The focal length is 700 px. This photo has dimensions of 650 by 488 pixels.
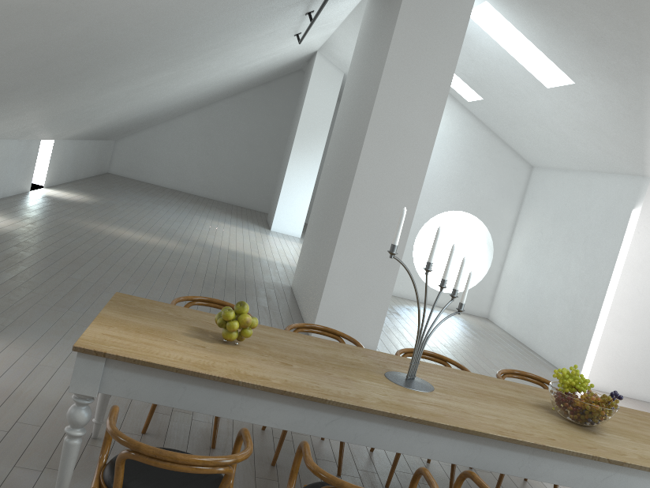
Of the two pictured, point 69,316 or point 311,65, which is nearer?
point 69,316

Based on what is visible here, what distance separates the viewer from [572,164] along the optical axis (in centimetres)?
978

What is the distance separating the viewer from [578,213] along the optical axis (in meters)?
9.54

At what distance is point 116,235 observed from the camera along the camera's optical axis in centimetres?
1010

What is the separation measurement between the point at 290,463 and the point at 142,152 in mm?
16367

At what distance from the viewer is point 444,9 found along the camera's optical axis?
686 cm

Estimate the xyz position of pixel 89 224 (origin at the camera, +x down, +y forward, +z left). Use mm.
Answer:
(-285, 10409, 3474)

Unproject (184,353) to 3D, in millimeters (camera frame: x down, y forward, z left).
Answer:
(480, 3089, 615)

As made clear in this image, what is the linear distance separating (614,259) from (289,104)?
41.8ft

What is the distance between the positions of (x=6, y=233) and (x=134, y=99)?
3870 millimetres

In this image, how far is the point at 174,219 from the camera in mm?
13523

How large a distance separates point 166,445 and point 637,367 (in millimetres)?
6483

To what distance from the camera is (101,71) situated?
25.0 ft

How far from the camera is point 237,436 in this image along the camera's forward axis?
9.10 feet

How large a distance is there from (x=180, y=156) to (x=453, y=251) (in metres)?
16.8

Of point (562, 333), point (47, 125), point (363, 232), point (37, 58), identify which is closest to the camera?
point (37, 58)

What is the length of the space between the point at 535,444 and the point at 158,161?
57.4 feet

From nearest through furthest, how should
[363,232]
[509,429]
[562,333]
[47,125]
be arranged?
1. [509,429]
2. [363,232]
3. [562,333]
4. [47,125]

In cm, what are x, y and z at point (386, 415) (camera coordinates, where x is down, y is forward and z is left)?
(74, 303, -27)

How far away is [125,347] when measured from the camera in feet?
9.70

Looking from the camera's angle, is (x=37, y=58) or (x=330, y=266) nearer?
(x=37, y=58)

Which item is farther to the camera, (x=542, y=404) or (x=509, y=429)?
(x=542, y=404)

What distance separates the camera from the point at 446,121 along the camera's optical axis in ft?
36.4
